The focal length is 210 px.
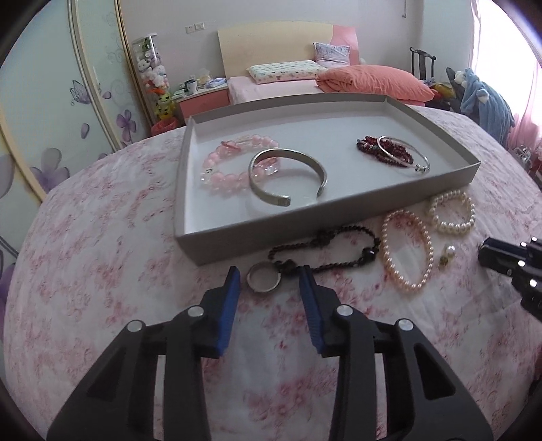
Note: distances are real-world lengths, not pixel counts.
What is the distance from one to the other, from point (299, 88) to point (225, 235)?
150.8cm

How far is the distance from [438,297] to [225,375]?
146 mm

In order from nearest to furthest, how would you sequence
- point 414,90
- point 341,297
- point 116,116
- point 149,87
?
point 341,297 < point 414,90 < point 116,116 < point 149,87

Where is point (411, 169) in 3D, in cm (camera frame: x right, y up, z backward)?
(15.5, 5.7, -18.5)

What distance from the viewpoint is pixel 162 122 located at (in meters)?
1.59

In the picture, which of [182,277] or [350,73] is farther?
[350,73]

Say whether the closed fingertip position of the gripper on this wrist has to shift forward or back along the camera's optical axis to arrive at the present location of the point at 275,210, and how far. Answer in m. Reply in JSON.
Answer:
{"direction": "forward", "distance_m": 0.031}

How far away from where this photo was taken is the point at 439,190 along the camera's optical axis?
15.0 centimetres

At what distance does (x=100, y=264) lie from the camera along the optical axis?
14.2 cm

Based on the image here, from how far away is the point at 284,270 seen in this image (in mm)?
129

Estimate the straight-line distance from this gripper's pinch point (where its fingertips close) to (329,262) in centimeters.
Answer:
4.0

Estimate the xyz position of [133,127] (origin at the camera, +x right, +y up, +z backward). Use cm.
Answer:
(-117.0, 80.7, -136.8)

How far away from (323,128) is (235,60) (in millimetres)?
1927

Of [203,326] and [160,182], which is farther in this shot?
[160,182]

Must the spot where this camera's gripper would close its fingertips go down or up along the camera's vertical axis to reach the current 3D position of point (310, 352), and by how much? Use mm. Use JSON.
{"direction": "down", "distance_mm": 38}

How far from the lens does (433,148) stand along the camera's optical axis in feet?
0.70

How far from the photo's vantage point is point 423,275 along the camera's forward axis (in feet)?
0.38

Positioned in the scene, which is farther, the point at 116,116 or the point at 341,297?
the point at 116,116

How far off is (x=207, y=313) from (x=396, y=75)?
1495 mm

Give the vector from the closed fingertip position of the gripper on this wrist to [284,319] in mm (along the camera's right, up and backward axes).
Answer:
(8, -22, 19)

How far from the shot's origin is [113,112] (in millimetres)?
1041

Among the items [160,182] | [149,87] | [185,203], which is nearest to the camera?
[185,203]

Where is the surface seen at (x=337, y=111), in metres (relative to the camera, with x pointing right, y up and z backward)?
(0.102, 0.167, -0.273)

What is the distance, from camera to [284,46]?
4.898 ft

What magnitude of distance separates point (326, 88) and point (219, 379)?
1.55m

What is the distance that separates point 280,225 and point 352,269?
0.06 metres

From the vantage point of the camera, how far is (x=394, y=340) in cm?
5.7
